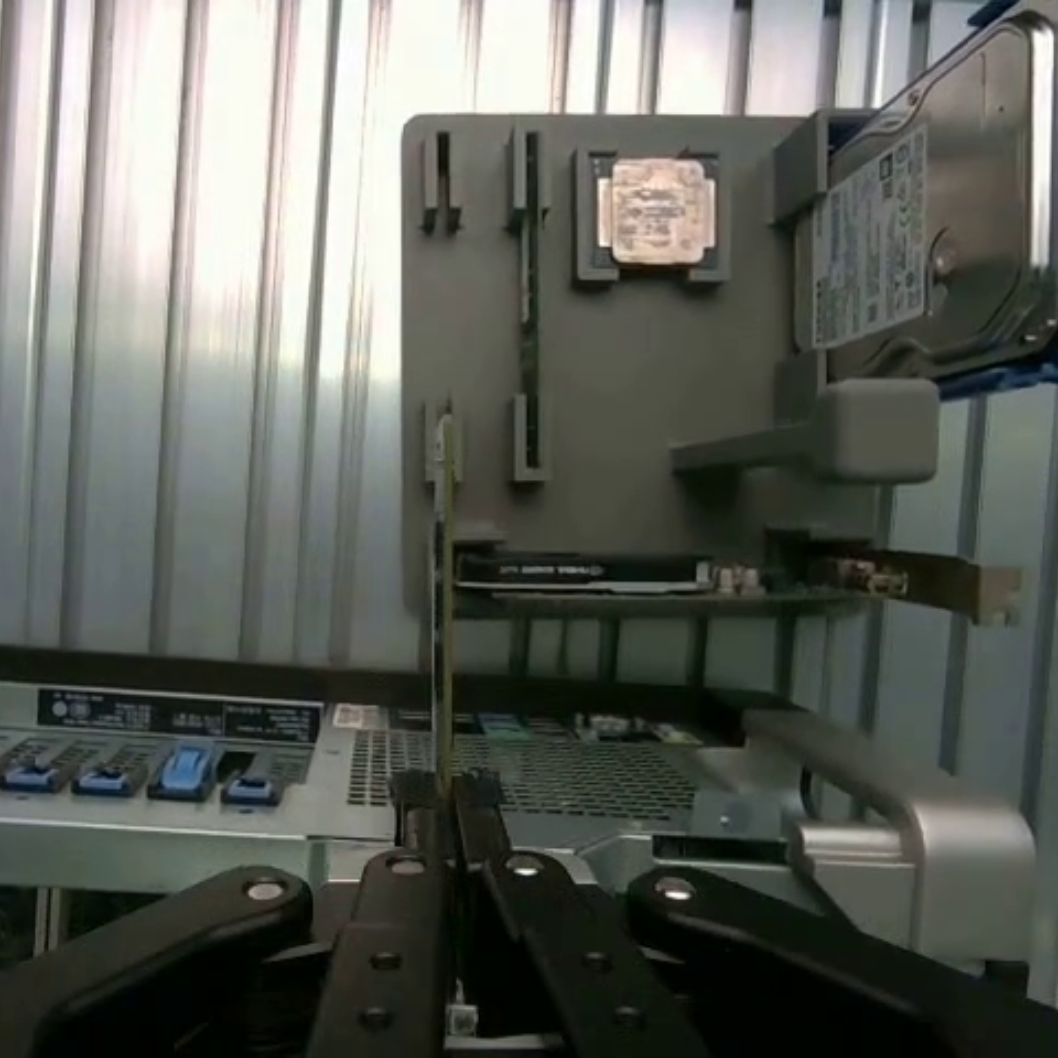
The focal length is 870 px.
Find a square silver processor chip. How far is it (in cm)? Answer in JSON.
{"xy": [660, 197], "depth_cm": 35.9}
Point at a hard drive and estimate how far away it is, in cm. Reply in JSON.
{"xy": [929, 243], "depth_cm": 27.5}
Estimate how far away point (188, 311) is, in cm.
37.7
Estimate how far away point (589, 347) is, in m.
0.372
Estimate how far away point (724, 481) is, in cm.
37.3
